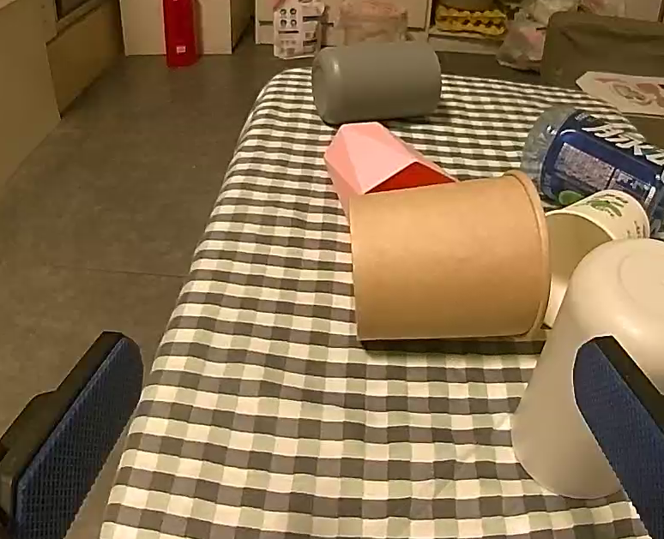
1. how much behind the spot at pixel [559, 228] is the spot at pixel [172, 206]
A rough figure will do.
About 37in further away.
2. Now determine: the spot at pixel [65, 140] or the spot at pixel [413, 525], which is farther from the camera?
It's the spot at pixel [65, 140].
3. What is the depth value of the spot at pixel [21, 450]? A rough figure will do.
Approximately 3in.
